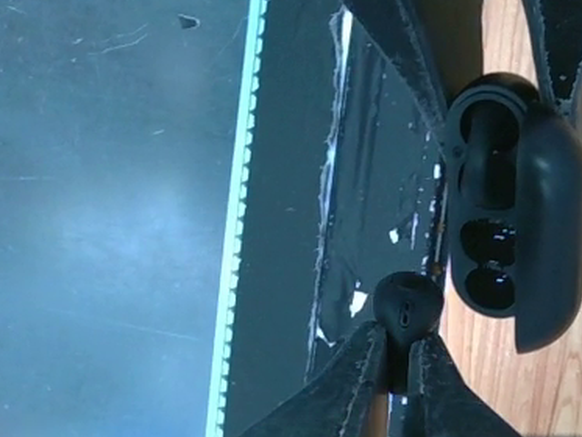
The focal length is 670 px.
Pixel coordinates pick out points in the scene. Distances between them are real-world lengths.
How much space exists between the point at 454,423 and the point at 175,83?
37.9 cm

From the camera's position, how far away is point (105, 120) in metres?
0.47

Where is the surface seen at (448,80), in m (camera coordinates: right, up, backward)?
(0.038, 0.033, -0.159)

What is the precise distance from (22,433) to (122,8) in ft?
0.99

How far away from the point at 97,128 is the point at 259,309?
16.4cm

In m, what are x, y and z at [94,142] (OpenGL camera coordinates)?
(-0.123, 0.048, -0.472)

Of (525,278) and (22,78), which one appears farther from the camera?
(22,78)

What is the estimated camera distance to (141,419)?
45.9 cm

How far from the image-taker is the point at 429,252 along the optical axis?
14.14 inches

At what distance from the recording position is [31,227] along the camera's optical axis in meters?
0.50

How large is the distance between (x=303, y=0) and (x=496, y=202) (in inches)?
10.40

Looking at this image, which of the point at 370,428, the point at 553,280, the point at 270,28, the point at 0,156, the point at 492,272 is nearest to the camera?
the point at 370,428

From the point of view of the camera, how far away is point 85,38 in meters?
0.47

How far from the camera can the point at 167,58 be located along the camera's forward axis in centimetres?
44.1

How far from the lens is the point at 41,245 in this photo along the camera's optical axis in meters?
0.50

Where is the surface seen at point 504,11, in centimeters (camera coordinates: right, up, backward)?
(11.0, 10.7, -33.7)

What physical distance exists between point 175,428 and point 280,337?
10.2 centimetres

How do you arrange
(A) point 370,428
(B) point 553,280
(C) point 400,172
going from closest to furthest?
(A) point 370,428 < (B) point 553,280 < (C) point 400,172

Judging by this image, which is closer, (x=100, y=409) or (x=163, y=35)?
(x=163, y=35)

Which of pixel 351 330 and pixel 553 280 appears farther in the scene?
pixel 351 330

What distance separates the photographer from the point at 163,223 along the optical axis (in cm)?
44.6

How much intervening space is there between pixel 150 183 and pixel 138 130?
0.03m

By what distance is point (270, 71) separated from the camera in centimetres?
40.4
